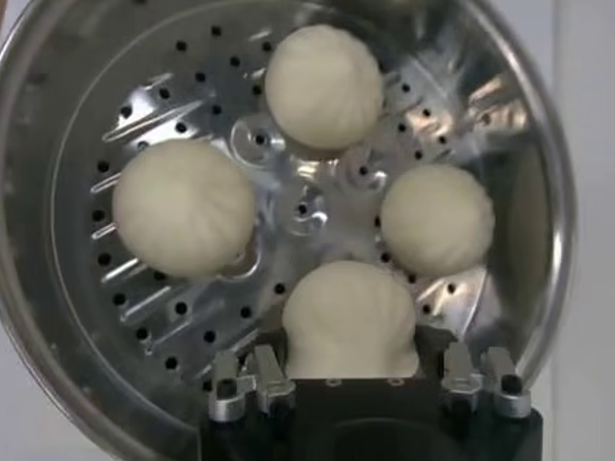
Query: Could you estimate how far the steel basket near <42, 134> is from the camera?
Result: 0.227m.
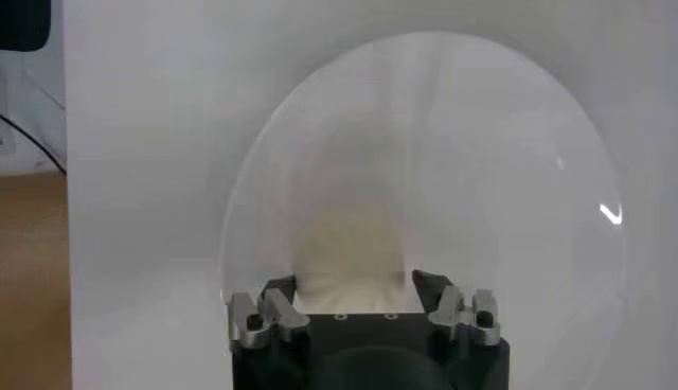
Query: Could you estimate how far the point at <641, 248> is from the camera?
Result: 0.322m.
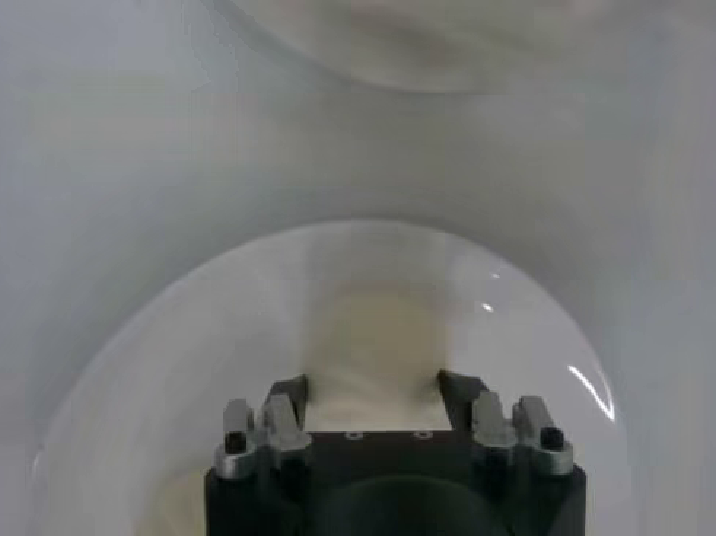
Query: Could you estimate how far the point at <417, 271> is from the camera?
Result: 0.249m.
